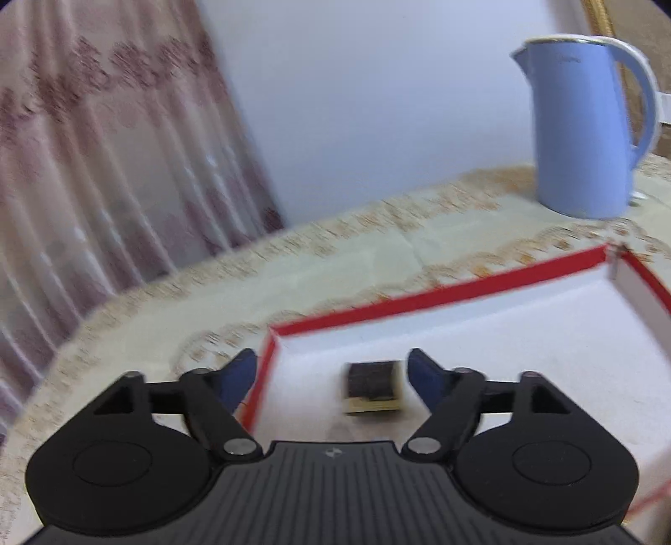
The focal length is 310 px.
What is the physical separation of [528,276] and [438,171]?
93.6 centimetres

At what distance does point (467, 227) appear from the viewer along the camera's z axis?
36.5 centimetres

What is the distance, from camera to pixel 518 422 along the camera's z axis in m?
0.061

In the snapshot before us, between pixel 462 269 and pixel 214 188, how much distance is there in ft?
3.291

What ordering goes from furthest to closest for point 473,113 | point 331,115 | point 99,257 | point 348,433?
point 331,115, point 473,113, point 99,257, point 348,433

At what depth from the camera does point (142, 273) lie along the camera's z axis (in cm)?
84.4

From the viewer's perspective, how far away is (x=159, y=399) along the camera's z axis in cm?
8.1

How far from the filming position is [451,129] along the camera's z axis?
3.102 ft

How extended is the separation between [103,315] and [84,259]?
0.257 m

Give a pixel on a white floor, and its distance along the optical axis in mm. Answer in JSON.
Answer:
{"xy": [517, 335], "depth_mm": 205}

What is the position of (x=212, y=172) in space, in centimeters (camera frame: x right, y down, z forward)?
(-44.1, -38.9, 104.9)

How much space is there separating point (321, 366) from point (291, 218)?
3.662 ft

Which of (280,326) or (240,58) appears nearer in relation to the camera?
(280,326)

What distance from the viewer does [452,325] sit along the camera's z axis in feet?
0.764

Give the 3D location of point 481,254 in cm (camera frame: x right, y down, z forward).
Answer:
(15.7, -2.6, 30.8)

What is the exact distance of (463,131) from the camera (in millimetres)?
938

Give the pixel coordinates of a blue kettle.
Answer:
(587, 130)

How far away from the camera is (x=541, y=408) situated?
2.91 inches
